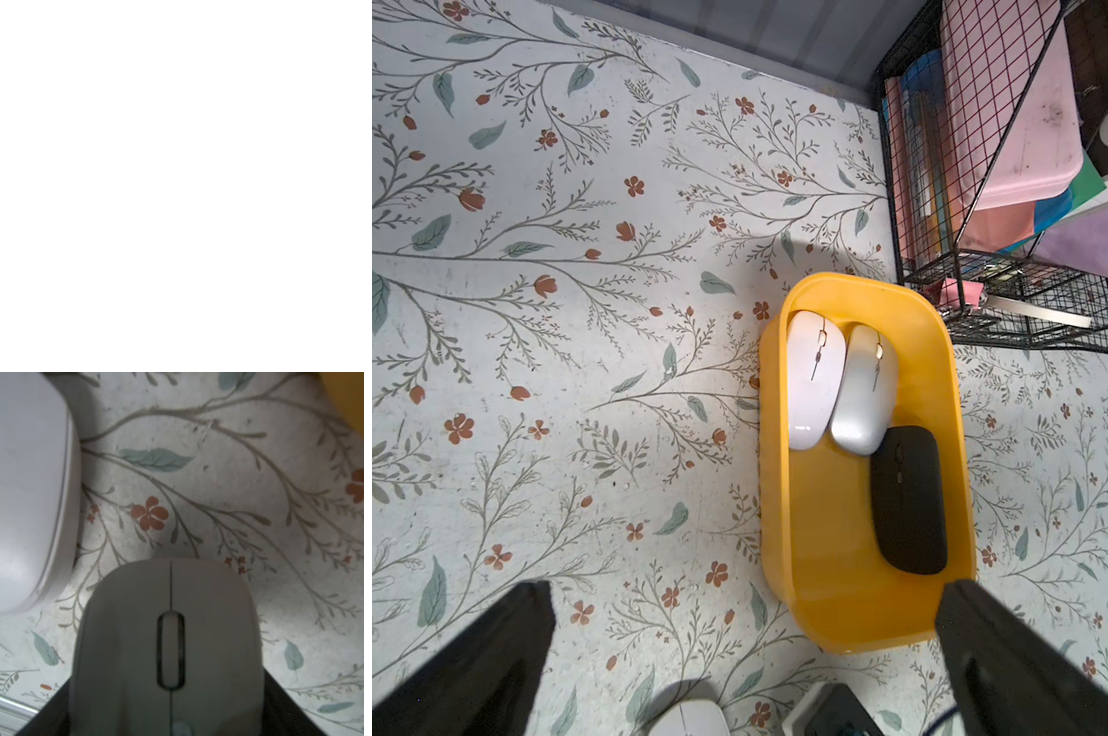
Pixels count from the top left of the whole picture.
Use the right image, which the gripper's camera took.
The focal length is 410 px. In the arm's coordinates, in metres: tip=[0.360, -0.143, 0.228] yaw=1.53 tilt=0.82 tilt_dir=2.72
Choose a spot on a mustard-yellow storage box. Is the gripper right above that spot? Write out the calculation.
Mustard-yellow storage box: pixel (858, 598)
Going straight down, the gripper lands at: (626, 530)
Gap right in the picture ≈ 0.173 m
Gap up in the picture ≈ -0.050 m
Picture right, in the arm's axes = (cos(yaw), sin(yaw)) = (cos(1.53), sin(1.53)) = (0.041, 0.999)
Picture up, in the arm's axes = (-sin(yaw), cos(yaw)) = (-0.999, 0.041)
Move = gap right * picture right + gap up * picture up = 0.173 * (0.041, 0.999) + (-0.050) * (-0.999, 0.041) = (0.057, 0.171) m
Target = tip + move = (0.360, -0.143) + (0.057, 0.171) = (0.417, 0.028) m
Distance to move = sqrt(0.057^2 + 0.171^2) = 0.180 m
Lined up (within 0.02 m)? 0.180 >= 0.02, so no
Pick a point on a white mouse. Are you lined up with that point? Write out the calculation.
White mouse: pixel (815, 382)
Going straight down, the gripper lands at: (626, 530)
Gap right in the picture ≈ 0.131 m
Gap up in the picture ≈ 0.100 m
Picture right, in the arm's axes = (cos(yaw), sin(yaw)) = (cos(1.53), sin(1.53)) = (0.041, 0.999)
Picture up, in the arm's axes = (-sin(yaw), cos(yaw)) = (-0.999, 0.041)
Move = gap right * picture right + gap up * picture up = 0.131 * (0.041, 0.999) + 0.100 * (-0.999, 0.041) = (-0.095, 0.135) m
Target = tip + move = (0.360, -0.143) + (-0.095, 0.135) = (0.265, -0.008) m
Distance to move = sqrt((-0.095)^2 + 0.135^2) = 0.165 m
Lined up (within 0.02 m)? 0.165 >= 0.02, so no
